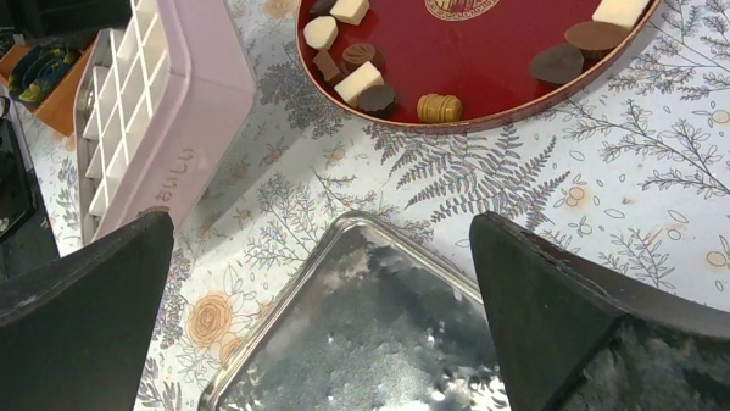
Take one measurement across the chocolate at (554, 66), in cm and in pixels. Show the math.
Real span ≈ 3.4 cm
Edges: (534, 77), (581, 53)
Apparent span = sqrt((581 - 534)^2 + (77 - 53)^2) = 53 px
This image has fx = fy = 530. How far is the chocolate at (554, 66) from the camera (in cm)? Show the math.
Distance from the camera = focal length * real span / apparent span = 530 * 3.4 / 53 = 34.0 cm
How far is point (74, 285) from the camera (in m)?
0.093
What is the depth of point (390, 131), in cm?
41.3
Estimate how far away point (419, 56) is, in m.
0.430
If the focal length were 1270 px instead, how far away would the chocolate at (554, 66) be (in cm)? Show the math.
Distance from the camera = focal length * real span / apparent span = 1270 * 3.4 / 53 = 81.5 cm
